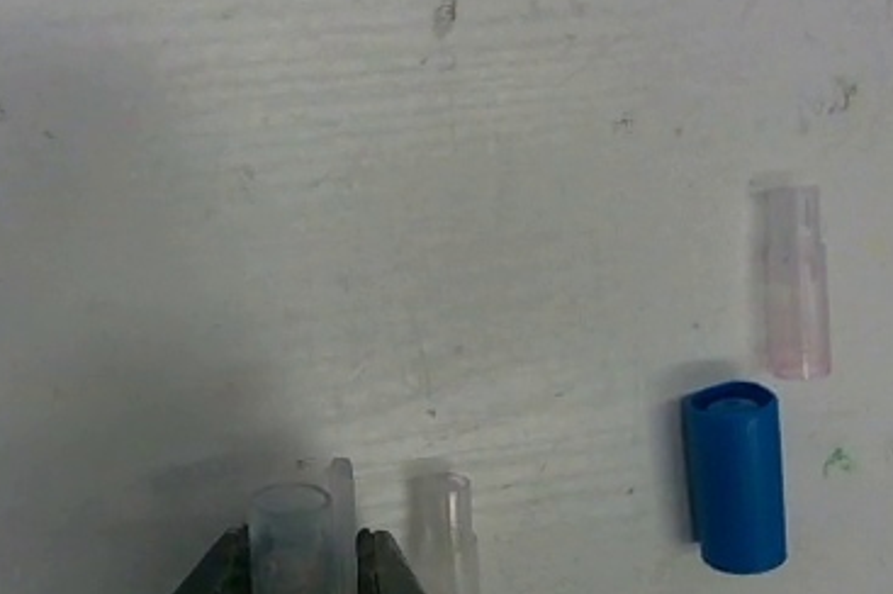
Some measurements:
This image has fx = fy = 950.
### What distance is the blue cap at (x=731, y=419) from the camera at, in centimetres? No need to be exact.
Maybe 16cm.

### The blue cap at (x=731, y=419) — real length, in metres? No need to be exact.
close to 0.03m

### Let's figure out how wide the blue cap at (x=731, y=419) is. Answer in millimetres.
My estimate is 15mm.

